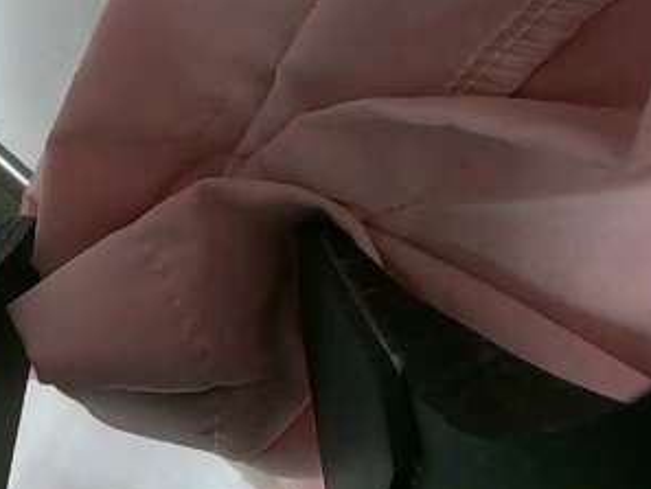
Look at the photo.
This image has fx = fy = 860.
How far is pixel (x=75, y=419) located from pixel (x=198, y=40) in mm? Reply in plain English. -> roughly 144 mm
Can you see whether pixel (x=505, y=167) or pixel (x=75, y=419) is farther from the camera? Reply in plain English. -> Pixel (x=75, y=419), by depth.
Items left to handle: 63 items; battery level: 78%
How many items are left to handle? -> There are 63 items left to handle.
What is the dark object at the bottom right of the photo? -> It looks like one of the gripper's dark fingers.
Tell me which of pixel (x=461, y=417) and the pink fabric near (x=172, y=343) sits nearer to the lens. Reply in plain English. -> Pixel (x=461, y=417) is closest.
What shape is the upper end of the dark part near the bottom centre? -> It narrows to a pointed, wedge-like corner.
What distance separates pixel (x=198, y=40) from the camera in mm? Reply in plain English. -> It's roughly 124 mm from the lens.
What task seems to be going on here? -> The gripper seems to be handling a piece of clothing or other sewn material.
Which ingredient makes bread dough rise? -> Yeast
